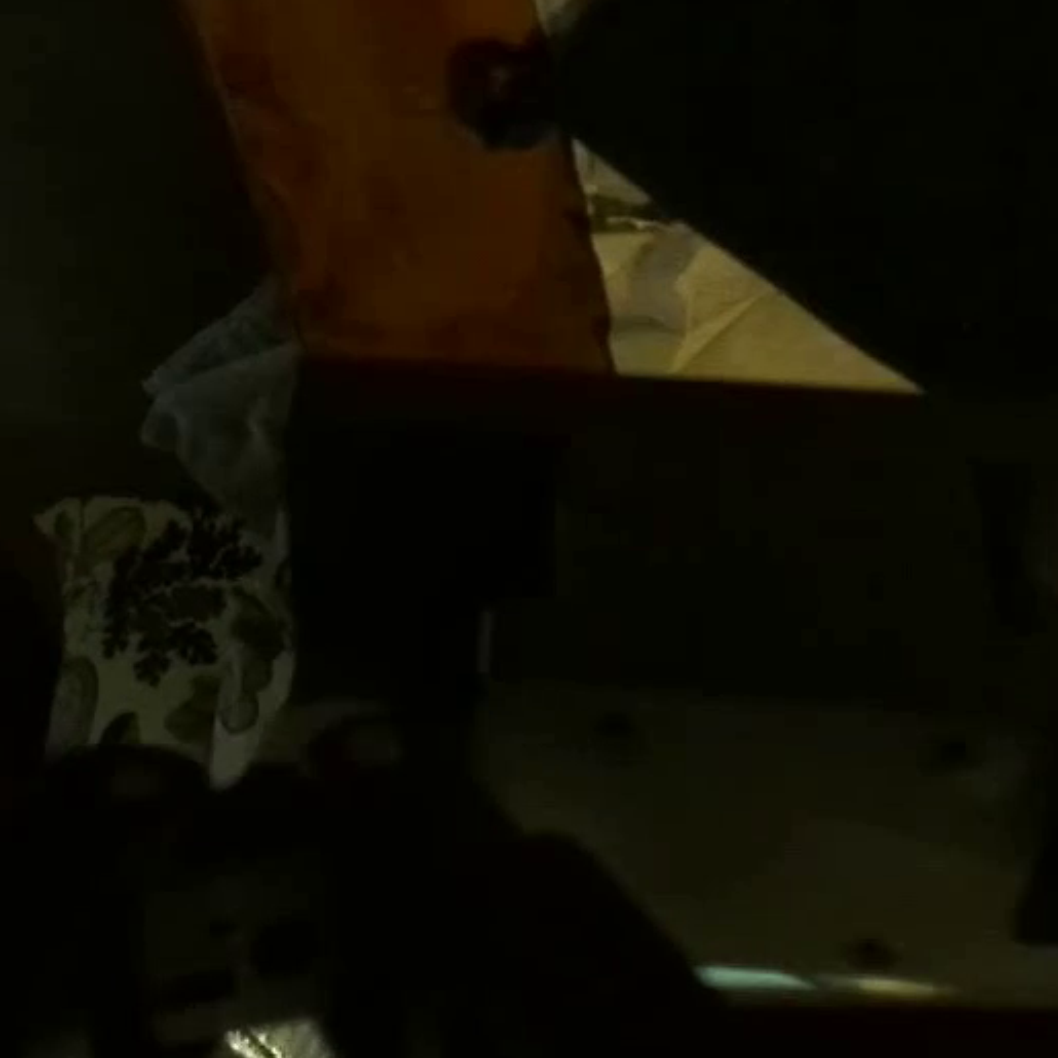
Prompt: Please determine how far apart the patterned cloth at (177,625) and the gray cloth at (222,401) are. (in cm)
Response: 21.6 cm or so.

